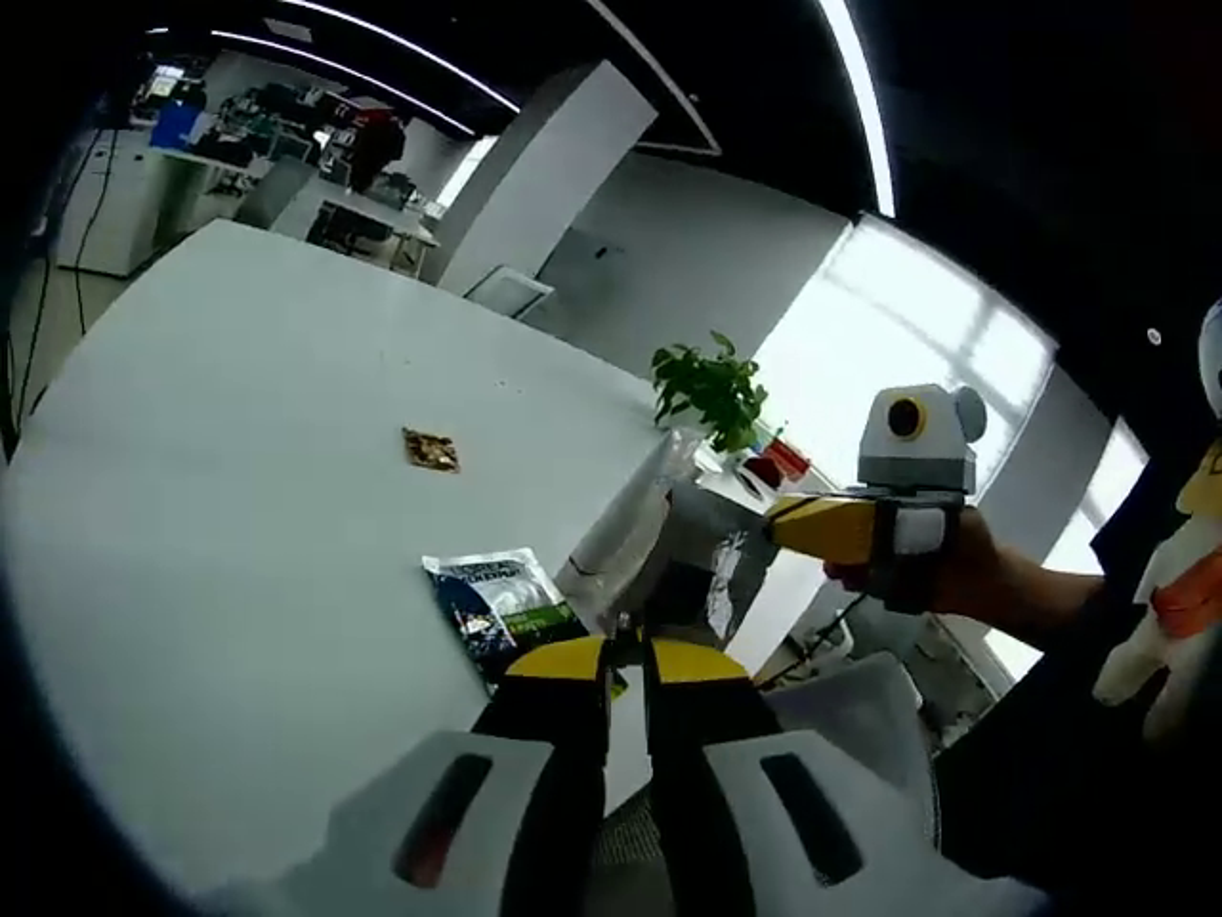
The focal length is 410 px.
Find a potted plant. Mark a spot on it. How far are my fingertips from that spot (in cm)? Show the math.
Where the fingertips would meet: pixel (612, 612), depth ≈ 12.4 cm
Potted plant: pixel (711, 386), depth ≈ 109.4 cm
Forward = object depth − fingertip depth = 109.4 − 12.4 = 97.0 cm
Right of the fingertips ≈ 25.5 cm
Down from the fingertips ≈ -24.5 cm
Straight-line distance = √(forward² + right² + down²) = √(97.0² + 25.5² + (-24.5)²) = 103.2 cm
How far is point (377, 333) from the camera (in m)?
0.547
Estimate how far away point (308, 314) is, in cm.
45.0
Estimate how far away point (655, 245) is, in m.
3.093
